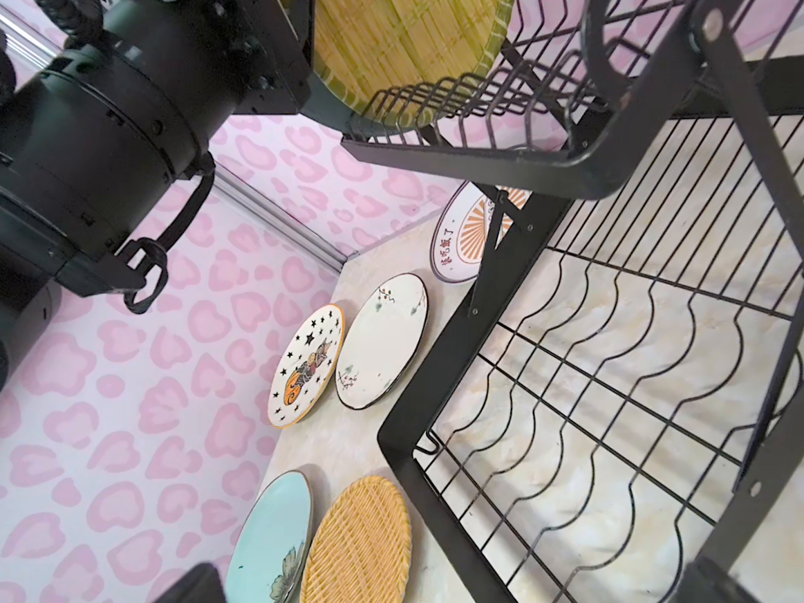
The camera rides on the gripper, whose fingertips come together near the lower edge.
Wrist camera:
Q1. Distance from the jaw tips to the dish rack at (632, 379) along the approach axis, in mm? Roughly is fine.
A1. 229

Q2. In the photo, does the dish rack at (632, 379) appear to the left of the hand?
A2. Nope.

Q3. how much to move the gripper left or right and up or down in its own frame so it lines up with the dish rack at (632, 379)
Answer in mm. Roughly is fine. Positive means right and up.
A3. [142, -104]

